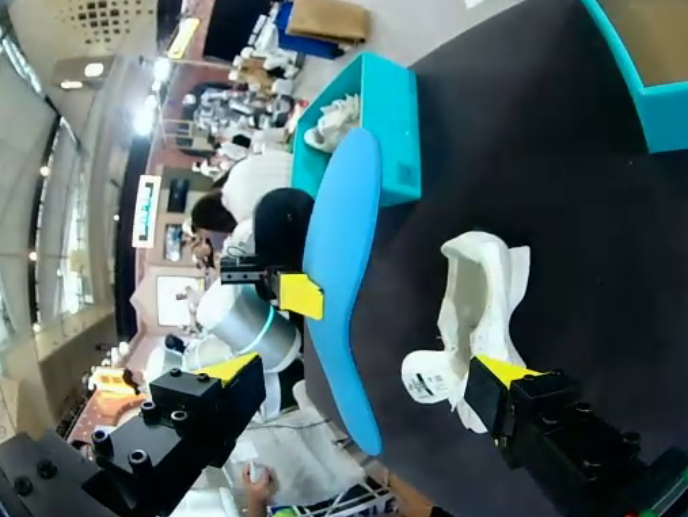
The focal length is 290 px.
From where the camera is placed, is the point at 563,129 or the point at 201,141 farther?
the point at 201,141

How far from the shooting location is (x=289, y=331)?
0.46 metres

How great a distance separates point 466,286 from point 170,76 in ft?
22.12

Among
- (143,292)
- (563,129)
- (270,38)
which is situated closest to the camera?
(563,129)

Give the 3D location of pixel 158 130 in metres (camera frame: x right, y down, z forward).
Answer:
(-4.217, -2.793, 4.934)

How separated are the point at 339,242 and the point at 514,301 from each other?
0.28 metres

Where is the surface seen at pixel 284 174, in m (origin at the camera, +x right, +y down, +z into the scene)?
(-0.275, -0.381, 1.245)

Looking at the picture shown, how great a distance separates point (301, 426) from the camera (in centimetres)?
87.9

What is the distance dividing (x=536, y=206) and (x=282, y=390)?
6.158 ft

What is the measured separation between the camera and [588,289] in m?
0.25

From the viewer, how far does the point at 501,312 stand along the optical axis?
297 millimetres

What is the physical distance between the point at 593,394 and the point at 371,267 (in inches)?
20.78

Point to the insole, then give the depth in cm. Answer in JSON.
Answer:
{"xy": [341, 232], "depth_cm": 17.5}

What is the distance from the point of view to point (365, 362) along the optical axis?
26.43 inches

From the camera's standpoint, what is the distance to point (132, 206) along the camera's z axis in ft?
17.09

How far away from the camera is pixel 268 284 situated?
260mm

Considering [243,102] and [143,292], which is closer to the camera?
[243,102]

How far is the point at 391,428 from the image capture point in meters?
0.57
